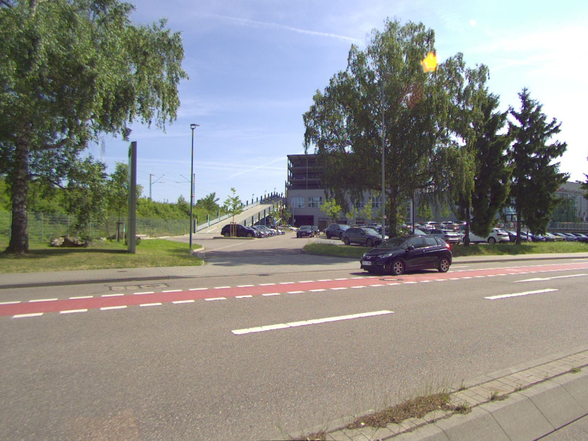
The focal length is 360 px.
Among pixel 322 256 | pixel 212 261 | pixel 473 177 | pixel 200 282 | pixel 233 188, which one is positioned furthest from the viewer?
pixel 233 188

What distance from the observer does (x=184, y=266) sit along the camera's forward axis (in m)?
14.6

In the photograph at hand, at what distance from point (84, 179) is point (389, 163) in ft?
58.0

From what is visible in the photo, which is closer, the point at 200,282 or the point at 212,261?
the point at 200,282

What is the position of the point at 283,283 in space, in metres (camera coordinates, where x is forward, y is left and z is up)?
(10.63, 0.31, -1.78)

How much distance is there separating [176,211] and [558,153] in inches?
2317

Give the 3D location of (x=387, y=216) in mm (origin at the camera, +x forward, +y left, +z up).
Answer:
(26033, -6777, 287)

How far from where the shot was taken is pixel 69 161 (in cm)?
1643

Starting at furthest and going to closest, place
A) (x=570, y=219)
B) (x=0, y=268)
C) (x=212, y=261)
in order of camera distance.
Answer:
(x=570, y=219), (x=212, y=261), (x=0, y=268)

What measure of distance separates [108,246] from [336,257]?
12.6 meters

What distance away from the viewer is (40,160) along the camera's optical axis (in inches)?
646

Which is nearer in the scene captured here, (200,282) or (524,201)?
(200,282)

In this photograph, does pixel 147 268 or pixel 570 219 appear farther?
pixel 570 219

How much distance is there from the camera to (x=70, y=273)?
1205 cm

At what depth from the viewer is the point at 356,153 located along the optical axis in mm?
23040

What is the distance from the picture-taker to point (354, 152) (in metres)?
25.0

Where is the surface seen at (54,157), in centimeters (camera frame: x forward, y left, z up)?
(1724, 1123, 282)

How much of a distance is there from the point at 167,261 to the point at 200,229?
39.7m

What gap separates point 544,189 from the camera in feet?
100

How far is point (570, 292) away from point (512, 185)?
2587 centimetres

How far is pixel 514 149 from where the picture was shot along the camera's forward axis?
31153 mm

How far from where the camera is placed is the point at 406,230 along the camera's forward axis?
25.8 meters

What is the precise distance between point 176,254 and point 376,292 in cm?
1170
